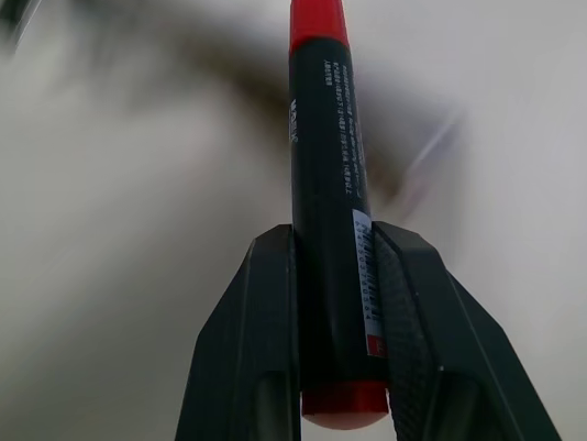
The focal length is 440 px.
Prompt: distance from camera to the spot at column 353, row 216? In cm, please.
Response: 9.0 centimetres

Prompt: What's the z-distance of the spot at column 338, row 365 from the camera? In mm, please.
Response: 74 millimetres

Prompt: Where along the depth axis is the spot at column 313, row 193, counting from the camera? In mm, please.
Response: 93 millimetres

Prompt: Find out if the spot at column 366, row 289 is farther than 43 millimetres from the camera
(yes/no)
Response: yes

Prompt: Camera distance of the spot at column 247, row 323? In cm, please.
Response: 6.4 centimetres

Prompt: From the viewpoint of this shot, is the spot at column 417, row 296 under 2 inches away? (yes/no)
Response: no

